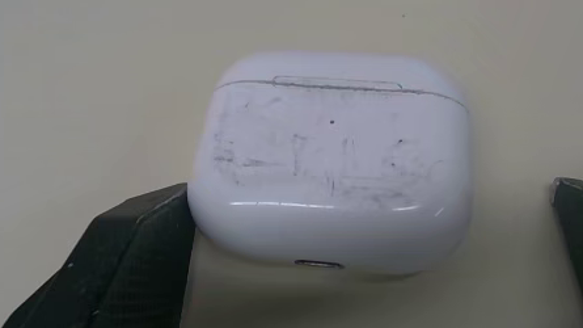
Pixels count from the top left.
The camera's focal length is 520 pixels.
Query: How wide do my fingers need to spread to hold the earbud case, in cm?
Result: roughly 4.8 cm
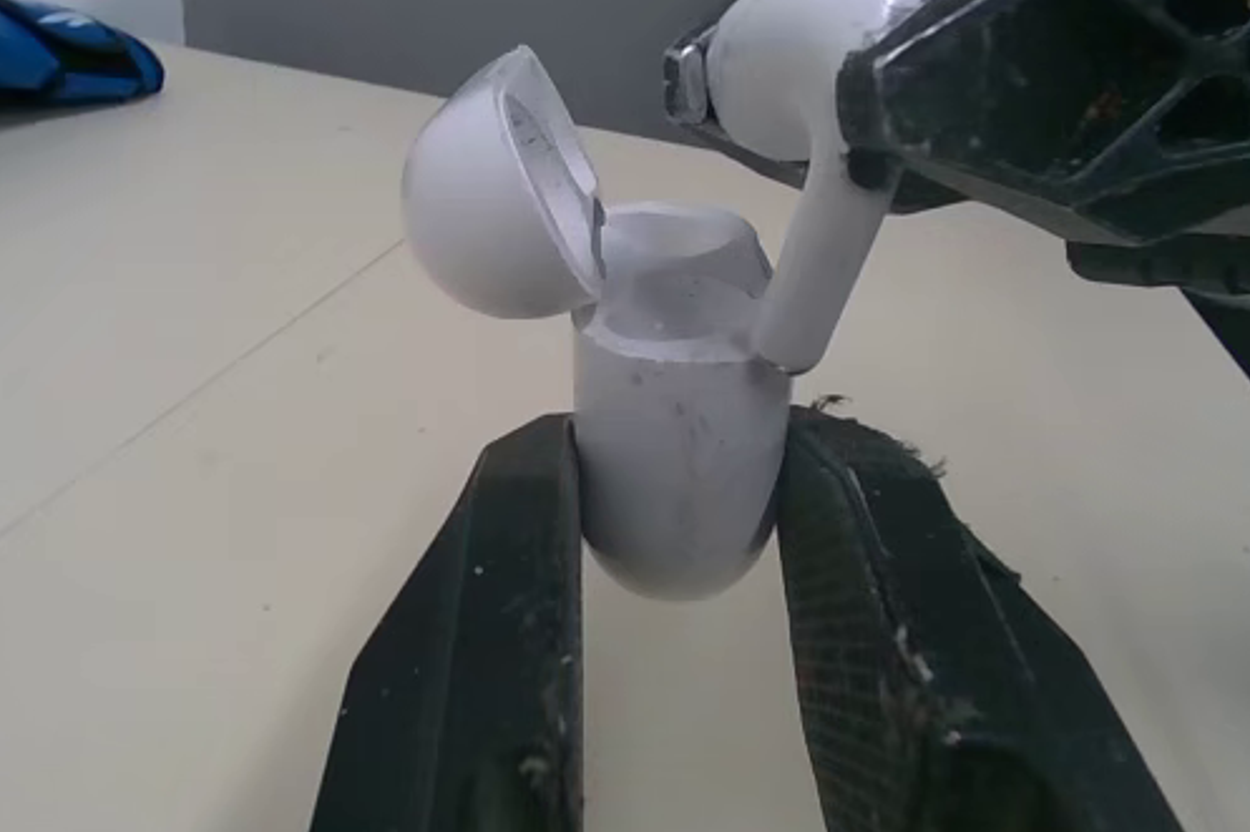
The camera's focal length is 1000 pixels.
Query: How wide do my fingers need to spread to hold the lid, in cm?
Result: roughly 1.8 cm
